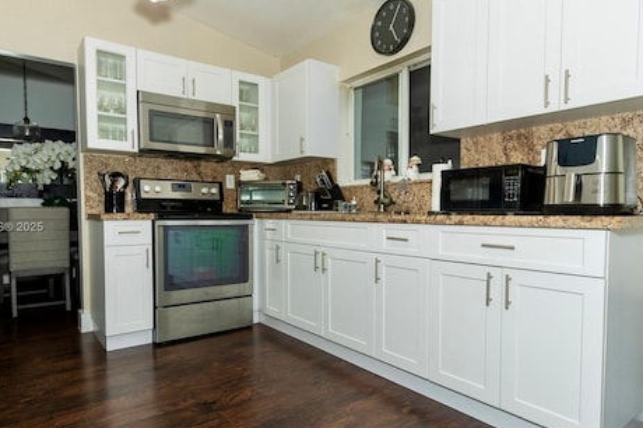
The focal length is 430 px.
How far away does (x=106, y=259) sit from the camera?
2.90 meters

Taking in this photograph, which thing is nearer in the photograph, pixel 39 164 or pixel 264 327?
pixel 264 327

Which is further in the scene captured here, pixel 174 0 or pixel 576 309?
pixel 174 0

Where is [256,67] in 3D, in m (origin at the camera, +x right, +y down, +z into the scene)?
(-0.66, -1.47, 4.35)

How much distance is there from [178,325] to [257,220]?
1039mm

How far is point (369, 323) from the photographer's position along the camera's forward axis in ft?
8.18

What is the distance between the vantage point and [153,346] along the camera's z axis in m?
3.03

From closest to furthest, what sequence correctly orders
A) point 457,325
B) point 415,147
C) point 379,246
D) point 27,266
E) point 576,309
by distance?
1. point 576,309
2. point 457,325
3. point 379,246
4. point 415,147
5. point 27,266

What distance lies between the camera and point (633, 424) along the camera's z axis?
1.83 meters

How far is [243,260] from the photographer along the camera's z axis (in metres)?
3.45

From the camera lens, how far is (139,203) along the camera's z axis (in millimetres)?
3307

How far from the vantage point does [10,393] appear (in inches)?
86.7

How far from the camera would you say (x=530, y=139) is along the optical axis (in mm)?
2427

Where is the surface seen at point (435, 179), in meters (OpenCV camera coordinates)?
(0.70, -0.21, 2.65)

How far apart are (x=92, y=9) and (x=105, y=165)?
127 centimetres

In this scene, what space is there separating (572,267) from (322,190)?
91.4 inches

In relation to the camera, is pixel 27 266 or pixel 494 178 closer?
pixel 494 178

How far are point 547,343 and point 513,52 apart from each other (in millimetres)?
1401

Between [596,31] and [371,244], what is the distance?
1.44 meters

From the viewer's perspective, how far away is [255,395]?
7.25 feet

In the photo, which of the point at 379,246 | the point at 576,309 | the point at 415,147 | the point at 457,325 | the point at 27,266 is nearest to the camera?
the point at 576,309

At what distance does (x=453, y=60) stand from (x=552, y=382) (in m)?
1.71

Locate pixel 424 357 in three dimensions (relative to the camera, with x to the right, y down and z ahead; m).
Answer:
(0.52, 0.74, 2.17)
